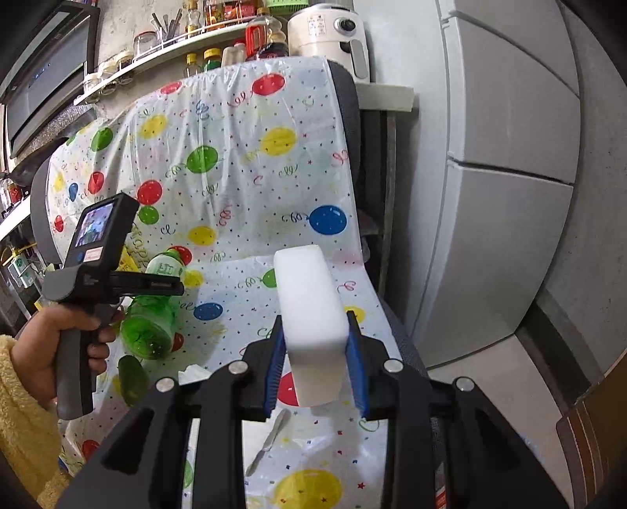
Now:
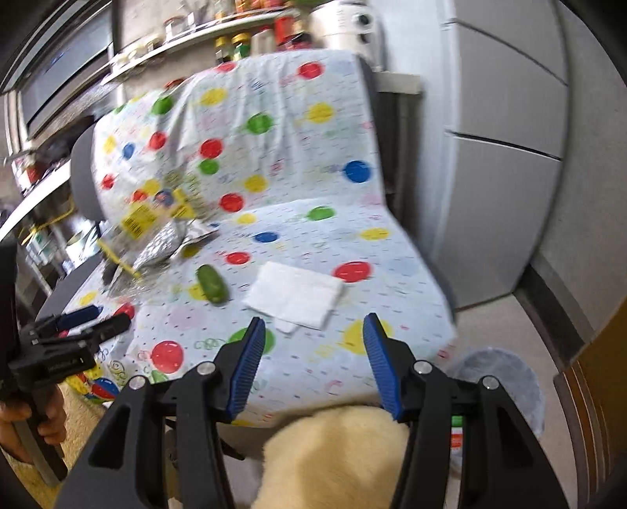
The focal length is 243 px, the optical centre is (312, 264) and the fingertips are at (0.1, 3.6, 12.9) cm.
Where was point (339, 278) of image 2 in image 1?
[281, 400]
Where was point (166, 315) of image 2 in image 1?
[92, 409]
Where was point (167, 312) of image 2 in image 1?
[94, 405]
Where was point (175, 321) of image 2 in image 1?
[100, 419]
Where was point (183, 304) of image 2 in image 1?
[108, 398]
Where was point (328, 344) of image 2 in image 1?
[256, 496]
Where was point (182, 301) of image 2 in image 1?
[107, 394]
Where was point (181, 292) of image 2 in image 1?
[107, 382]
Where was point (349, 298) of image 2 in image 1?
[290, 433]
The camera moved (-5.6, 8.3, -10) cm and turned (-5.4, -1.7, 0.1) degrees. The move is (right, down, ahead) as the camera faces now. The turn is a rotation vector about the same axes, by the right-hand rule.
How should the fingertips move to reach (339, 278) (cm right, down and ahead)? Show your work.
Match in image 1: (281, 400)
Lens distortion: too large to triangulate
Depth ≈ 30.8 cm
Right of the camera = (x - centre x) × depth / focal length = (339 - 312) × 30.8 / 243 = 3.4 cm
Down from the camera = (y - centre y) × depth / focal length = (278 - 264) × 30.8 / 243 = 1.8 cm
Offset = (right, down, depth) - fingertips = (3.4, 1.8, 30.8) - (0.1, 3.6, 12.9) = (3.3, -1.8, 17.9) cm
Between the fingers? no
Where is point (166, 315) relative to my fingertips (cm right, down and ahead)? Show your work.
Match in image 1: (92, 409)
Lens distortion: too large to triangulate
Depth ≈ 27.1 cm
Right of the camera ≈ -19.2 cm
Down from the camera ≈ 6.8 cm
Offset = (right, down, depth) - fingertips = (-19.2, 6.8, 27.1) - (0.1, 3.6, 12.9) = (-19.3, 3.2, 14.2) cm
Between the fingers? no
